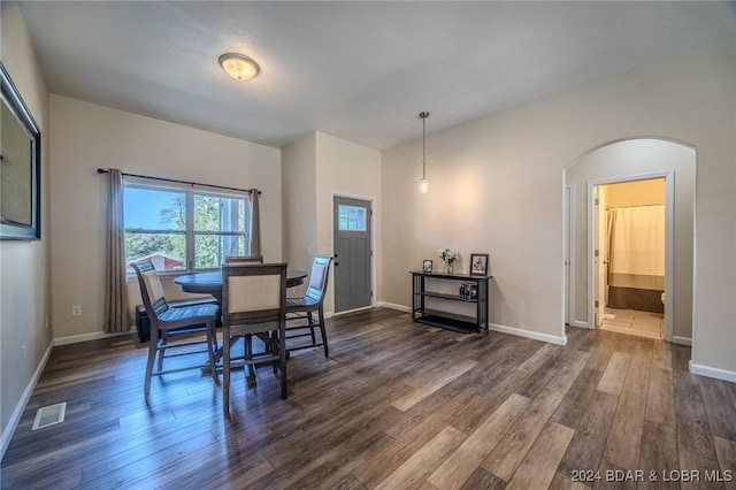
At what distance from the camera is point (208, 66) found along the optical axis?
2785 millimetres

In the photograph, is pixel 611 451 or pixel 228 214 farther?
pixel 228 214

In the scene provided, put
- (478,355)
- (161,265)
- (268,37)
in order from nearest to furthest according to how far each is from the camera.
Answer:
1. (268,37)
2. (478,355)
3. (161,265)

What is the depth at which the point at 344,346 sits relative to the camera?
3.33 metres

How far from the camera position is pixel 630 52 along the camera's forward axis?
8.68 feet

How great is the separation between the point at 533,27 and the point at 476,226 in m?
2.37

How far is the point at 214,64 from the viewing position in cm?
277

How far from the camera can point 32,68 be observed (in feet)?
8.20

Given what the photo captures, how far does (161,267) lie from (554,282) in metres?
5.21

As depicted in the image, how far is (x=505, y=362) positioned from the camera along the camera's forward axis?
2.88 meters

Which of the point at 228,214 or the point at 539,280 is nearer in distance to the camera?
the point at 539,280

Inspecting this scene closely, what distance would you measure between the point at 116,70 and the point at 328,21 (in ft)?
7.51

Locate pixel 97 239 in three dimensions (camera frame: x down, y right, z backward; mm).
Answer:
(-65, -3402, -3615)

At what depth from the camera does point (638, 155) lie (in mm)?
3562

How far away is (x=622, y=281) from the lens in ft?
17.2

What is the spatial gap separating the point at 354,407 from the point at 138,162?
164 inches

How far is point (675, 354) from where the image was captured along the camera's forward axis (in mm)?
3031

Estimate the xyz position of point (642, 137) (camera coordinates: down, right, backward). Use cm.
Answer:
(-107, 274, -288)

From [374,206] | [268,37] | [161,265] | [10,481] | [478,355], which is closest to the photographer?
[10,481]

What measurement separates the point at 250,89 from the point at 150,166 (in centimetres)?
194

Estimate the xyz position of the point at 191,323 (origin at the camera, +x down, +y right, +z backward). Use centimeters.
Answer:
(66, -148, -241)

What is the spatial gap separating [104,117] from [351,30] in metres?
3.46

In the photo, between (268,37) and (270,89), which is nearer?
(268,37)
